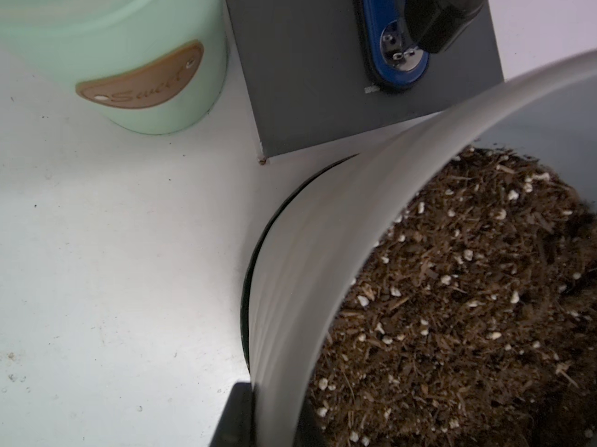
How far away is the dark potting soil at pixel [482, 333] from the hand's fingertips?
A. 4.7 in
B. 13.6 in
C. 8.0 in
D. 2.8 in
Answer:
A
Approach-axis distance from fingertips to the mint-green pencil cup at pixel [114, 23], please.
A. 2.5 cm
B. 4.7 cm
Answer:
B
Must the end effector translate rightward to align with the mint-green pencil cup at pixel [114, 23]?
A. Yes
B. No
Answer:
B
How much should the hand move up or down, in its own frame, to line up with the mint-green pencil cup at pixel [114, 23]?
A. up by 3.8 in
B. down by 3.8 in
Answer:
A
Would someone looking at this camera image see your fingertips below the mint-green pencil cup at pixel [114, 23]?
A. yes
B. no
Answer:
A
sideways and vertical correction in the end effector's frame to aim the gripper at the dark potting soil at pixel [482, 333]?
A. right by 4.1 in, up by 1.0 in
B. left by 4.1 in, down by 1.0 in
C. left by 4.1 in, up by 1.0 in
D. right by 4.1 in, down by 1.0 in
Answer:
D
